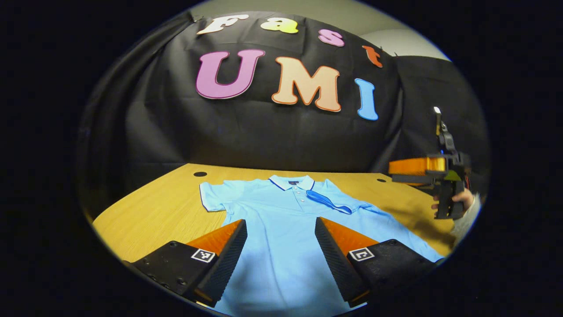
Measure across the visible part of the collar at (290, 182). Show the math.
True size ≈ 13.7 cm
Opposite edges: (272, 182), (314, 183)
Apparent size = √((314 - 272)² + (183 - 182)²) = 42 px
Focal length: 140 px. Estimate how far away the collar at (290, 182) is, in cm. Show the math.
Depth = focal length × true size / apparent size = 140 × 13.7 / 42 = 45.7 cm
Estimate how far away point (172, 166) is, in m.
0.52
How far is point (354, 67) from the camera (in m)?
0.53
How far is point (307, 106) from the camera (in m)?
0.56
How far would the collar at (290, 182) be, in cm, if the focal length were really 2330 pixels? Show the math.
Depth = focal length × true size / apparent size = 2330 × 13.7 / 42 = 760.0 cm
